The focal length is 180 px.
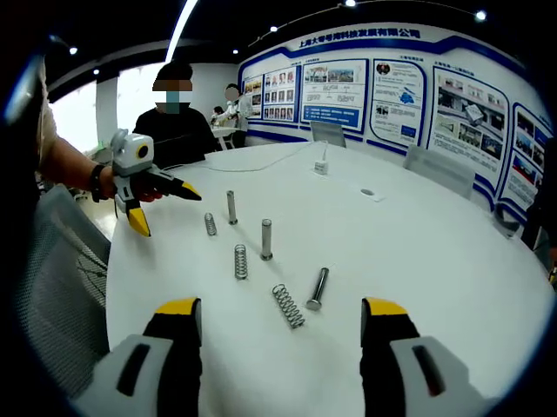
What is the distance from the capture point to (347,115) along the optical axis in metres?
2.115

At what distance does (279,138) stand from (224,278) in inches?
143.44

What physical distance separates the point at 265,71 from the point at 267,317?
4.268 metres

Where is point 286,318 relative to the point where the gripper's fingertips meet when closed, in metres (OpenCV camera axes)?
(0.001, 0.046, 0.041)

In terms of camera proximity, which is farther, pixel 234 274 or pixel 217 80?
pixel 217 80

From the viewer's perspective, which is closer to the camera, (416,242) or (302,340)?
(302,340)

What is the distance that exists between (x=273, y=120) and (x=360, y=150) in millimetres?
2048

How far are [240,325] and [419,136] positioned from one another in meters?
2.235

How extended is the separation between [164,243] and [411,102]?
2347mm

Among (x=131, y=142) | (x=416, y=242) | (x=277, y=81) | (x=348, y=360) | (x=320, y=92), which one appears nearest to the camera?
(x=348, y=360)

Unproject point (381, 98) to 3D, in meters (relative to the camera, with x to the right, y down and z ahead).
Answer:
(1.189, -1.384, 1.630)

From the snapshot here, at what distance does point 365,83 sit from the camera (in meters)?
1.700

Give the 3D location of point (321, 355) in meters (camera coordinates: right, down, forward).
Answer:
(0.037, 0.132, 0.130)

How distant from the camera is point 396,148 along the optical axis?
5.735ft

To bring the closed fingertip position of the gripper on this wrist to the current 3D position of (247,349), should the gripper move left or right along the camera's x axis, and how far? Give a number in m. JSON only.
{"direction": "left", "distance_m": 0.036}

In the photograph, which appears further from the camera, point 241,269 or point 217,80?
point 217,80

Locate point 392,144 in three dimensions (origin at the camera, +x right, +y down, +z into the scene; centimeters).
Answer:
(130.9, -82.3, 176.7)

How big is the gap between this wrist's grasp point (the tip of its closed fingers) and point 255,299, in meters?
0.076

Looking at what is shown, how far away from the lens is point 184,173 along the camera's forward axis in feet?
1.810

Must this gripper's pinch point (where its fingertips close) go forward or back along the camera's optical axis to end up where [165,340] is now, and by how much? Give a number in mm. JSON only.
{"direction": "back", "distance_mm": 68}

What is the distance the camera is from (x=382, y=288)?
19.6 centimetres

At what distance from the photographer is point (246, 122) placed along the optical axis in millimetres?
2536

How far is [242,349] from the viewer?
0.133 m

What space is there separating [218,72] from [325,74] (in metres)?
3.224

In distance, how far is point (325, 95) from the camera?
2244 mm

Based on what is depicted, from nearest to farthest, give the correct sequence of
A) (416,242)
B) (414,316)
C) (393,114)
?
(414,316) < (416,242) < (393,114)

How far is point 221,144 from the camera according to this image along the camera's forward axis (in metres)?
2.135
